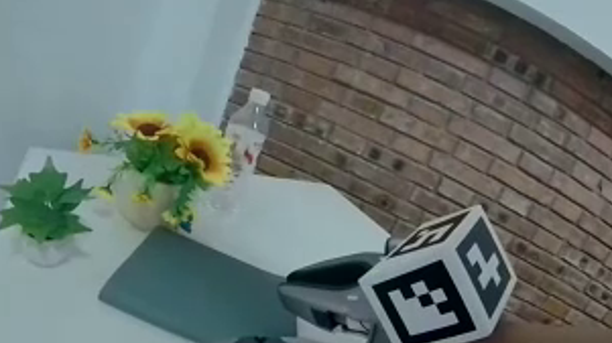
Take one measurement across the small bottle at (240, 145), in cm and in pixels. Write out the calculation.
True span ≈ 22.0 cm
Endpoints: (218, 207), (261, 89)
Span in pixels = sqrt((261 - 218)^2 + (207 - 89)^2) = 126 px
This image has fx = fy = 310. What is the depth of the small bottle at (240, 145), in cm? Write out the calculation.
Distance from the camera = focal length * true span / span in pixels = 310 * 22.0 / 126 = 54.1 cm
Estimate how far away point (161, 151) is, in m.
0.390
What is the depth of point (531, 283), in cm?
80.4
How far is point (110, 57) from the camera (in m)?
0.697
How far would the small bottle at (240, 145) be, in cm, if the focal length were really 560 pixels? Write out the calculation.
Distance from the camera = focal length * true span / span in pixels = 560 * 22.0 / 126 = 97.8 cm
